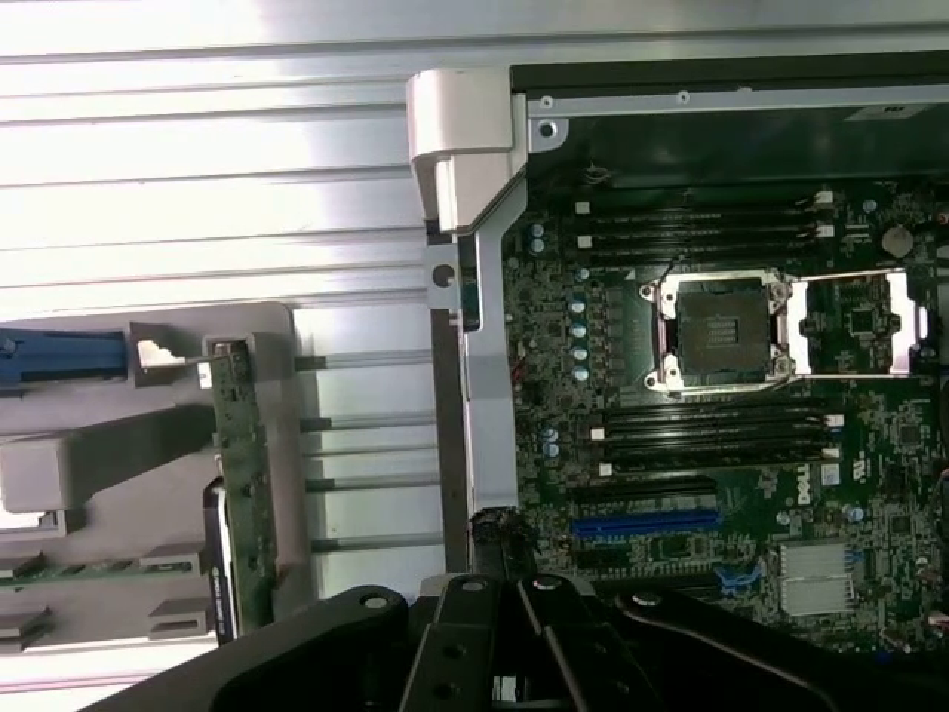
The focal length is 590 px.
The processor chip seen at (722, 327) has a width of 57 mm.
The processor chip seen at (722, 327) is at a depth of 360 mm.
